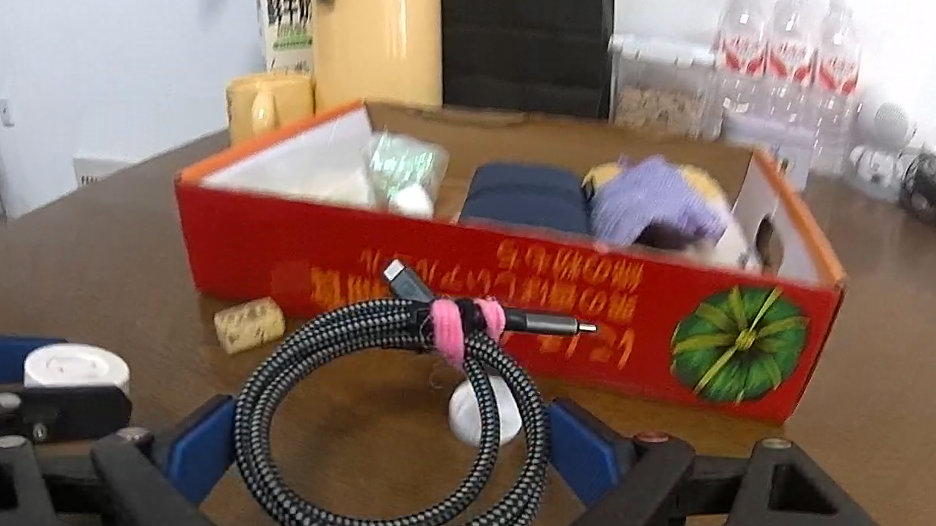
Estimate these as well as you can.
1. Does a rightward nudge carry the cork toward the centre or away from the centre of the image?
toward the centre
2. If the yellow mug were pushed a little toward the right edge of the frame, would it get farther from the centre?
no
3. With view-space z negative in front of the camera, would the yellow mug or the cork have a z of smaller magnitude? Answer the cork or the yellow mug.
the cork
